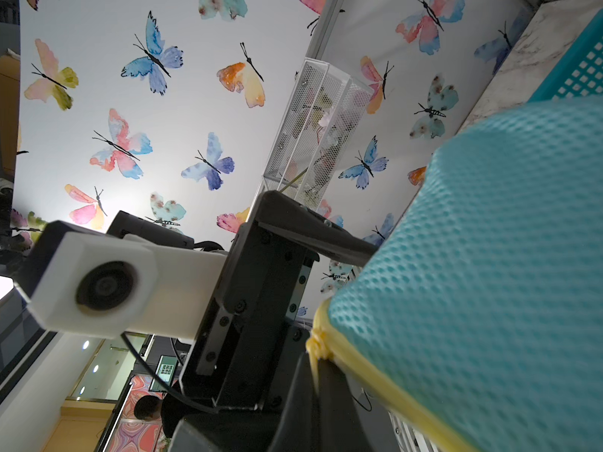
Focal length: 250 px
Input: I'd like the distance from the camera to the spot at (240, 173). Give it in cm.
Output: 69.4
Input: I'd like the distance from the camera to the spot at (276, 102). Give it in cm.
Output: 61.5
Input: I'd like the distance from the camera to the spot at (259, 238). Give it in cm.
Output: 14.4
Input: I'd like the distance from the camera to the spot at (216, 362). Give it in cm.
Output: 14.3
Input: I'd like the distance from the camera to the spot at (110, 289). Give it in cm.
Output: 10.3
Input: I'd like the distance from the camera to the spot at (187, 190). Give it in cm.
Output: 70.2
